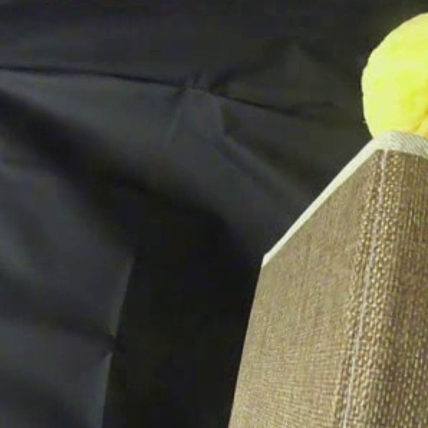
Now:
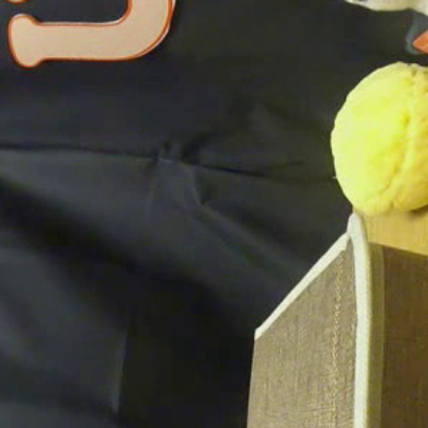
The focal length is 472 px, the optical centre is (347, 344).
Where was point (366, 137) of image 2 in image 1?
[400, 76]
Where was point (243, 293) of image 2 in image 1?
[256, 224]
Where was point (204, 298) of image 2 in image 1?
[216, 227]
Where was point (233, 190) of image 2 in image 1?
[260, 124]
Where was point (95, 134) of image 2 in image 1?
[124, 60]
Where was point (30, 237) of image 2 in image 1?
[47, 159]
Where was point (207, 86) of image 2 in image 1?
[245, 19]
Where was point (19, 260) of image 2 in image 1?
[32, 182]
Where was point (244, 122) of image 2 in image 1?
[280, 58]
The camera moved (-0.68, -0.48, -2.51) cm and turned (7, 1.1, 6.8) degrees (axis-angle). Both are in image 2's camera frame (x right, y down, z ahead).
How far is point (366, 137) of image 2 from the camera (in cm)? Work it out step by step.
In image 1: (400, 76)
Lens distortion: too large to triangulate
Depth ≈ 38.0 cm
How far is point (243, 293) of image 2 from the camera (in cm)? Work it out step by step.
In image 1: (256, 224)
Lens distortion: too large to triangulate
Depth ≈ 96.7 cm
